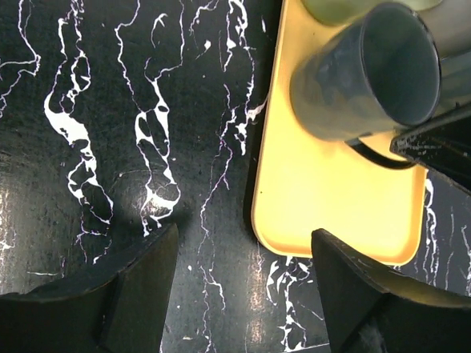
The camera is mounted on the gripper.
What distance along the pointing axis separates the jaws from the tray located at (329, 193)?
118 mm
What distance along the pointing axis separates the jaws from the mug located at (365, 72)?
113 mm
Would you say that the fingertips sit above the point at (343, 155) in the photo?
no
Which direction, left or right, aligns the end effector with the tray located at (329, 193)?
right
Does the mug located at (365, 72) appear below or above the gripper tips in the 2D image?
above
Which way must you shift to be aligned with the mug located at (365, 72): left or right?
right
